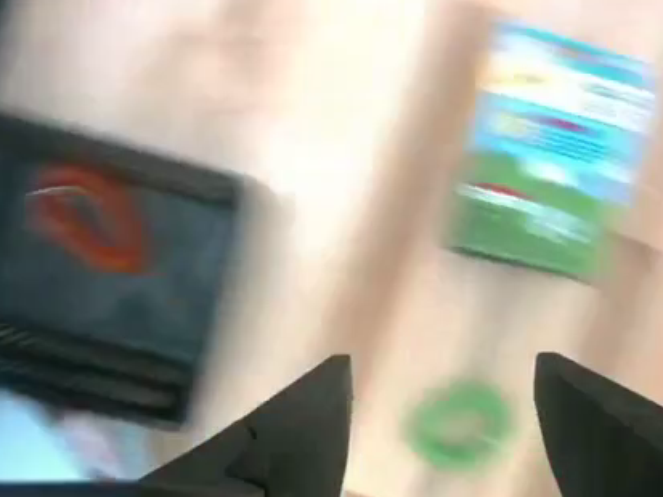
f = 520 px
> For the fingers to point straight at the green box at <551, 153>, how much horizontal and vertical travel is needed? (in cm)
You'd go 6.0 cm right and 3.0 cm up.
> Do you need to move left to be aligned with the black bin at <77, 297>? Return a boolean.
True
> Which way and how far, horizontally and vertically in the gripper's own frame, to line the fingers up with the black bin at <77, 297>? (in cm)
Shift 17.1 cm left and 3.8 cm down.
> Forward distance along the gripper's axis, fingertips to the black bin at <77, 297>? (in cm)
Still 14.1 cm.
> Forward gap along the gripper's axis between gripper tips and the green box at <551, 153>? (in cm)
The green box at <551, 153> is 15.5 cm ahead.
